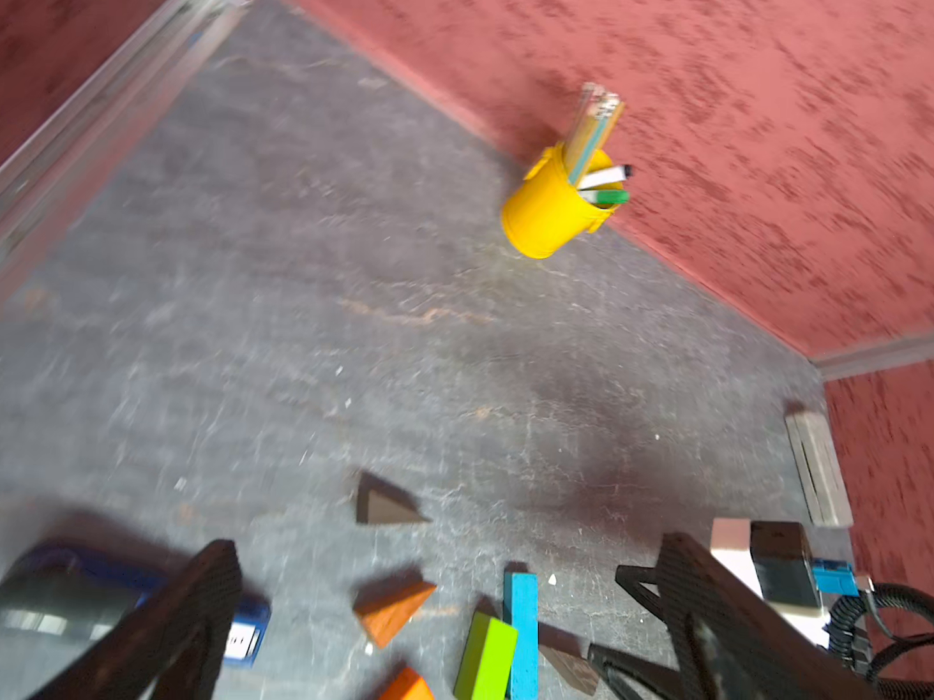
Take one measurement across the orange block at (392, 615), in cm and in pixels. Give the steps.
Physical size ~ 4.9 cm
Edge pixels: (366, 629), (426, 599)
Size in the image = sqrt((426 - 366)**2 + (629 - 599)**2) = 67 px
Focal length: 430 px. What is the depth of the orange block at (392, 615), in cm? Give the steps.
Distance = focal length * physical size / size in the image = 430 * 4.9 / 67 = 31.4 cm
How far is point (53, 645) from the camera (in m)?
0.262
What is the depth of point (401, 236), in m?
0.482
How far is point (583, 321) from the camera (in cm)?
57.7
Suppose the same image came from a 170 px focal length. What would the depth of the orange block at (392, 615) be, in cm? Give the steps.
Distance = focal length * physical size / size in the image = 170 * 4.9 / 67 = 12.4 cm
